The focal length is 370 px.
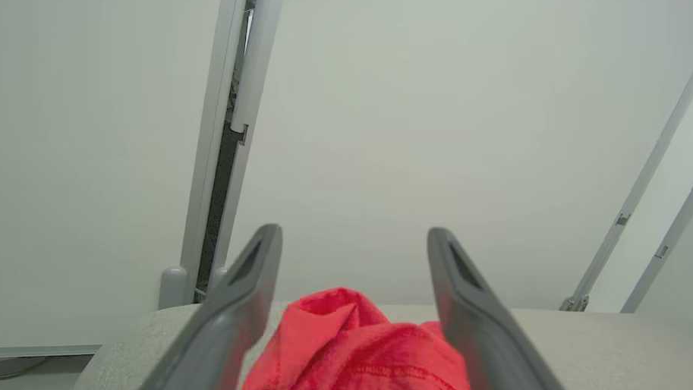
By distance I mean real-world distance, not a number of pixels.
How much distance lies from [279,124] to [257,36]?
12.8 centimetres

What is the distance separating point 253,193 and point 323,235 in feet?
0.520

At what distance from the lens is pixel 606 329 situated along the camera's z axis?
565 millimetres

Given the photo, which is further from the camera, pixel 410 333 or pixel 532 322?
pixel 532 322

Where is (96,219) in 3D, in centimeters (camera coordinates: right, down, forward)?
(-37.4, 3.7, 55.8)

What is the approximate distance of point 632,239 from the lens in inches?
39.23

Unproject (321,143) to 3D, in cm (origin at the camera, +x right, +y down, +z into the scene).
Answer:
(-4.3, -8.6, 63.9)

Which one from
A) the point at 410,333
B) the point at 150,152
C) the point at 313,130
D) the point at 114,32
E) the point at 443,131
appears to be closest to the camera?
the point at 410,333

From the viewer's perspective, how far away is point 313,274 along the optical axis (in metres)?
0.739

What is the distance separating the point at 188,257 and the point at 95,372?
0.336m

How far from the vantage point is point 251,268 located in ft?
0.293

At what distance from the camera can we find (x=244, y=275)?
0.285ft

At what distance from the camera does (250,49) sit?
554 millimetres

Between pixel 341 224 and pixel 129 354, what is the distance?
1.451ft

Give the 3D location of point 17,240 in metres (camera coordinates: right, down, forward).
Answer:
(-0.473, 0.066, 0.529)

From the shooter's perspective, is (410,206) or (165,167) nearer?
(165,167)

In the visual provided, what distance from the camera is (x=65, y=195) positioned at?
531 millimetres

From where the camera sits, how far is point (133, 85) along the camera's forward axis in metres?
0.514

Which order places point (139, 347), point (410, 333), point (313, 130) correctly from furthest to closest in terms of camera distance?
1. point (313, 130)
2. point (139, 347)
3. point (410, 333)

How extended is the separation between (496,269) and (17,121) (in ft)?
3.136

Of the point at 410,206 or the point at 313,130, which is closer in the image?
the point at 313,130

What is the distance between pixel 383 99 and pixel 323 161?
147 mm

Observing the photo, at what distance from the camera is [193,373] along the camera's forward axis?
0.061 metres
